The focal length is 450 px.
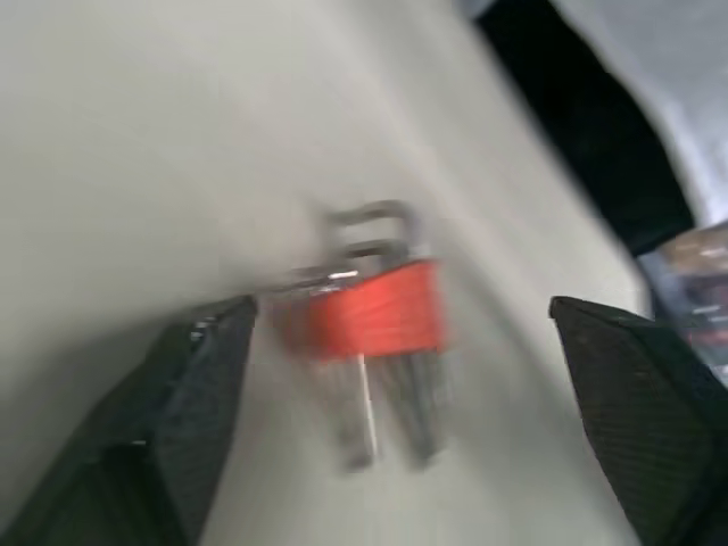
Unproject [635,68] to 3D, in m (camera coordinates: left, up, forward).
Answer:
(-0.306, 0.236, 0.506)

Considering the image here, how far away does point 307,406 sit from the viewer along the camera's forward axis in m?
0.106

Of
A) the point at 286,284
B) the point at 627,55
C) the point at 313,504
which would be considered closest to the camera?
the point at 313,504

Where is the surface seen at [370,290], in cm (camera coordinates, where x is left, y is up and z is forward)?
(-0.1, -0.3, 10.4)

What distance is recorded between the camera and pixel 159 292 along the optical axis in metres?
0.090

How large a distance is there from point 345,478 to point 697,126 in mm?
594

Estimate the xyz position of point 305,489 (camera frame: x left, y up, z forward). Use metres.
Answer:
(0.012, -0.045, 0.094)

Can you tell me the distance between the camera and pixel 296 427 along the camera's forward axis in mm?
101

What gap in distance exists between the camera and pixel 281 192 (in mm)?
134

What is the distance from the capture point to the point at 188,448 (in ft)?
0.207

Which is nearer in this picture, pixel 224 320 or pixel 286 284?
pixel 224 320

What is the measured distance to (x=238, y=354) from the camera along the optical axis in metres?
0.083

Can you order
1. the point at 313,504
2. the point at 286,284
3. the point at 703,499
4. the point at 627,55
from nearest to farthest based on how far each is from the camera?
the point at 703,499 → the point at 313,504 → the point at 286,284 → the point at 627,55

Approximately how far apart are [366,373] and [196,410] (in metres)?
0.062

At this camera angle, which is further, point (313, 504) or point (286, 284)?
point (286, 284)

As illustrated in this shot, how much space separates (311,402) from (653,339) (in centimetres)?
7.2

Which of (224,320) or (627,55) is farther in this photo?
(627,55)

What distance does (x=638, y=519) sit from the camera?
0.071 meters

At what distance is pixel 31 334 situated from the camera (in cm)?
7.1

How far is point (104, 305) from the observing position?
8.1 centimetres

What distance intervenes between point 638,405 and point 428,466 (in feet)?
0.228

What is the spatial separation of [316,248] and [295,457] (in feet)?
0.198

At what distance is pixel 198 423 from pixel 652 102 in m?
0.612
